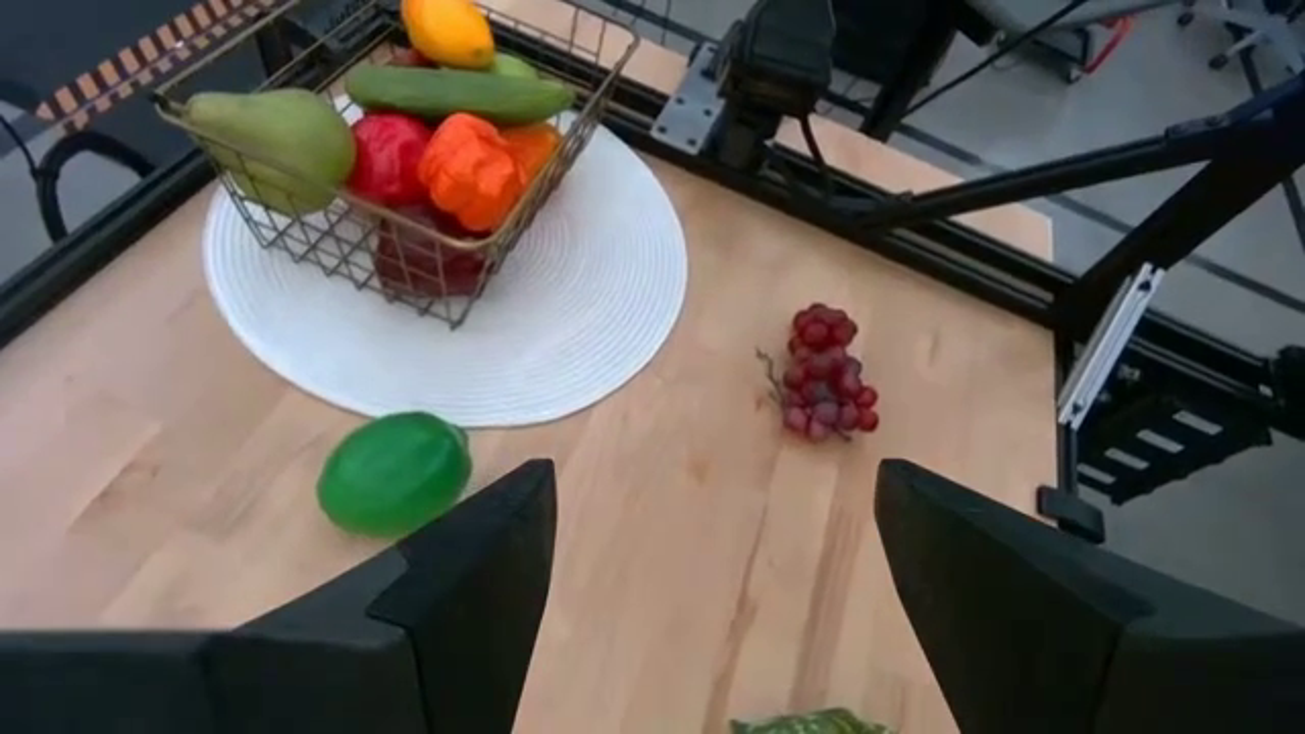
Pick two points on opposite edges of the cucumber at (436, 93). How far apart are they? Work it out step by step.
Physical size ≈ 16.4 cm
Edges: (345, 88), (571, 102)
Size in the image = √((571 − 345)² + (102 − 88)²) = 226 px
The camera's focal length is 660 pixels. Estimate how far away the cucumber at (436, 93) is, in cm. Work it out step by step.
Depth = focal length × physical size ÷ size in the image = 660 × 16.4 ÷ 226 = 47.9 cm
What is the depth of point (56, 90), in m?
1.56
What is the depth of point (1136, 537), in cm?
153.0
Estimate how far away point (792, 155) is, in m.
0.66
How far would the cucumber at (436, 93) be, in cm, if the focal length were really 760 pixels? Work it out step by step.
Depth = focal length × physical size ÷ size in the image = 760 × 16.4 ÷ 226 = 55.2 cm
